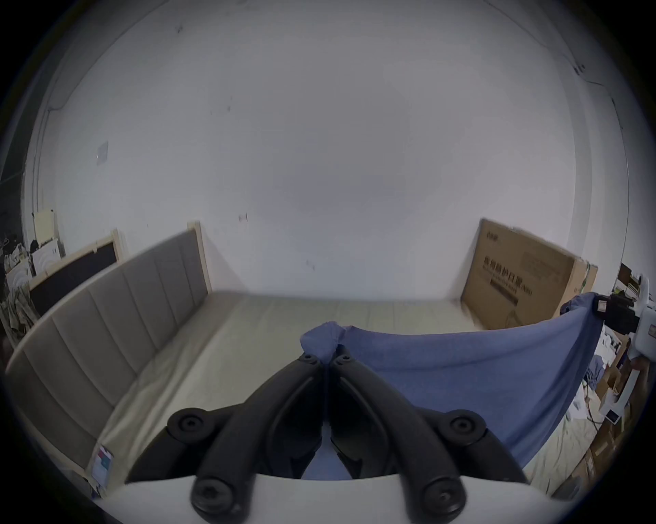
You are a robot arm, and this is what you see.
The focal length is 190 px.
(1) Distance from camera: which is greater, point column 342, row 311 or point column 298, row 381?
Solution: Point column 342, row 311.
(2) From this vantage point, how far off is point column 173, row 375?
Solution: 44.2 centimetres.
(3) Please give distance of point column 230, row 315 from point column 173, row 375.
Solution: 38.7 centimetres.
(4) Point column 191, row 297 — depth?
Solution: 78.4 centimetres.
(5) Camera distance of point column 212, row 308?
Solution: 82.3 centimetres.
